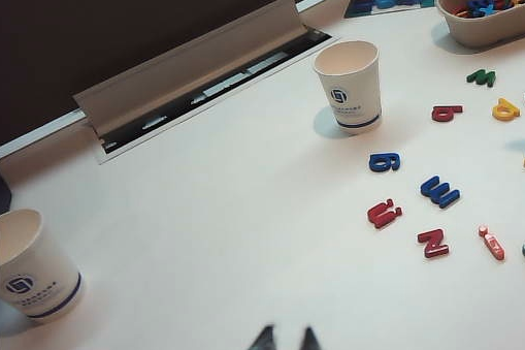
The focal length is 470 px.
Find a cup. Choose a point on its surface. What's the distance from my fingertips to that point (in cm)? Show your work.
Where the fingertips would meet: at (287, 346), depth ≈ 9.5 cm
Cup: at (342, 61), depth ≈ 53.2 cm
Ahead = object depth − fingertip depth = 53.2 − 9.5 = 43.7 cm
Right of the fingertips ≈ 2.1 cm
Down from the fingertips ≈ -14.8 cm
Straight-line distance = √(ahead² + right² + down²) = √(43.7² + 2.1² + (-14.8)²) = 46.2 cm
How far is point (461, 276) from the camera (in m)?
0.364
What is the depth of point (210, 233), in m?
0.464
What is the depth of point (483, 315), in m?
0.336
